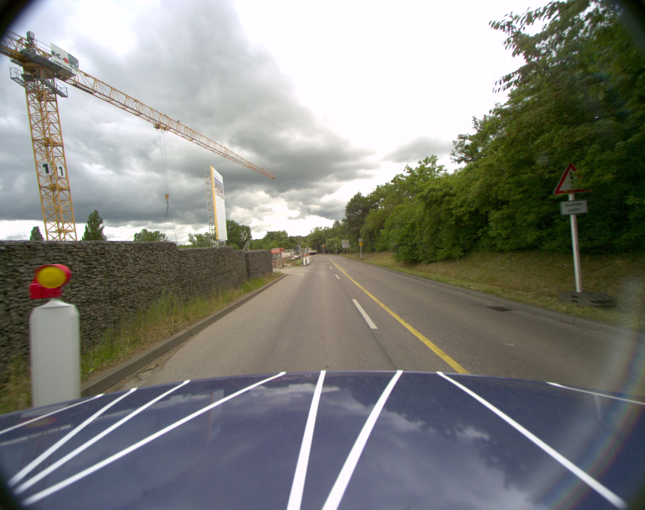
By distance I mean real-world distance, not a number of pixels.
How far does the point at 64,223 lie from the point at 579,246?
41.3 meters

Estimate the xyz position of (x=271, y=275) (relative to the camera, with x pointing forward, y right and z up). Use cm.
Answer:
(1562, -362, -122)

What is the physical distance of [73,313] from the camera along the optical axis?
3.44 meters

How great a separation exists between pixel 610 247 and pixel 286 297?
955cm

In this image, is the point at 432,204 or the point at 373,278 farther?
the point at 373,278

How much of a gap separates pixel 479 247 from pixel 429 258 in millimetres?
3010

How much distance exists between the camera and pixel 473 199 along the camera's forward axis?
7536 millimetres

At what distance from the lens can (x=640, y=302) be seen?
186 inches

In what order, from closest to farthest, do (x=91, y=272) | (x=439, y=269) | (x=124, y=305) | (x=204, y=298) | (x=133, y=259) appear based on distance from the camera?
(x=91, y=272), (x=124, y=305), (x=133, y=259), (x=204, y=298), (x=439, y=269)

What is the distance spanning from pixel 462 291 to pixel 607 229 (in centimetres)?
364

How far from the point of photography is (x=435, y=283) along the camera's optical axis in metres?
9.83

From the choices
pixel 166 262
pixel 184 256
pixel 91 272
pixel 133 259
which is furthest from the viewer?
pixel 184 256

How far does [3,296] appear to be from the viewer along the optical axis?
2.72 meters

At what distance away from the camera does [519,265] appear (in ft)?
27.1

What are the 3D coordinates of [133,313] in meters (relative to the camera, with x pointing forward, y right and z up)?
(4.51, -3.79, -1.12)

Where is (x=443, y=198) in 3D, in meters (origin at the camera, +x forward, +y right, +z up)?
(10.42, 5.52, 2.69)

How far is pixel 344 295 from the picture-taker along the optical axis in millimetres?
8885

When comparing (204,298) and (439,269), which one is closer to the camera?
(204,298)

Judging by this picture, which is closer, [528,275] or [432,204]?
[528,275]

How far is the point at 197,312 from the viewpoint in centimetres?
591

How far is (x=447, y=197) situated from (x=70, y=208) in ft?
129

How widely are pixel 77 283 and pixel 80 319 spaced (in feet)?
1.86

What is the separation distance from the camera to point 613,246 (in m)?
5.67
